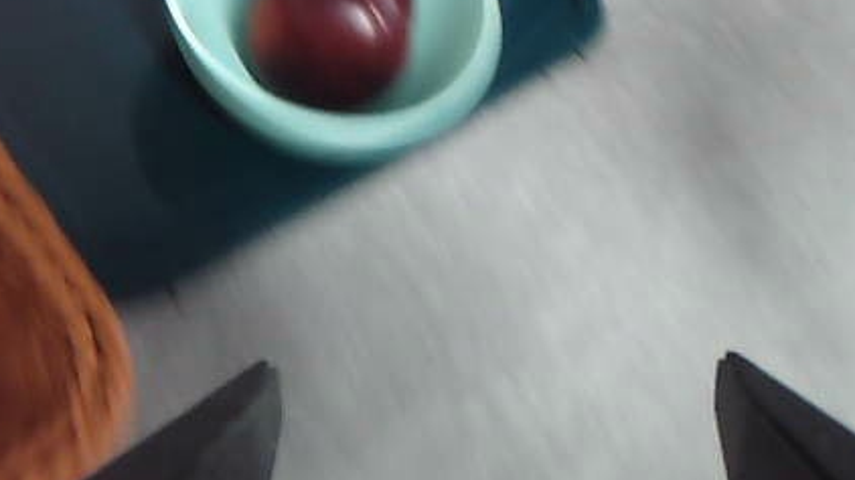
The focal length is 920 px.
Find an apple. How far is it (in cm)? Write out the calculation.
Position in the image: (331, 11)
Edge pixels: (250, 18), (407, 31)
Span in pixels = √((407 - 250)² + (31 - 18)²) = 158 px
Physical span ≈ 6.0 cm
Distance = focal length · physical span / span in pixels = 920 · 6.0 / 158 = 34.9 cm
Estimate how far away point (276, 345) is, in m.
0.325
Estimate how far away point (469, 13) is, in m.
0.360
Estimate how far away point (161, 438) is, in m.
0.099
